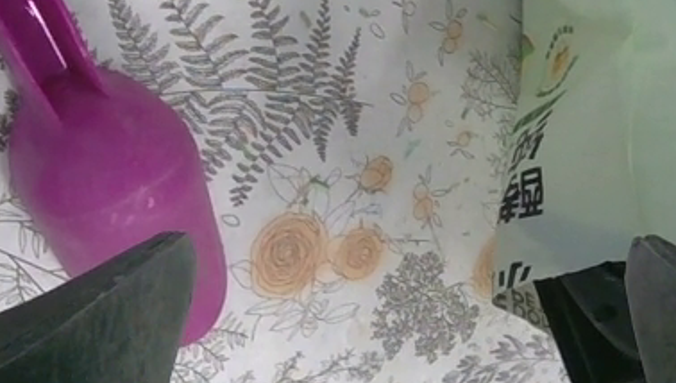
Along the camera's viewing axis, point (333, 333) is 380 mm out.
The straight-line distance between point (451, 124) and point (15, 290) is 211 mm.
In the comparison between point (451, 124) and point (240, 251), the closer to the camera is point (240, 251).
Between point (31, 362) and point (15, 290), the object deeper in the scene is point (15, 290).
Measured from the camera, the farther of point (455, 133) and point (546, 339) is point (546, 339).
The direct distance between point (455, 133) and point (333, 333) works out to 117 mm.
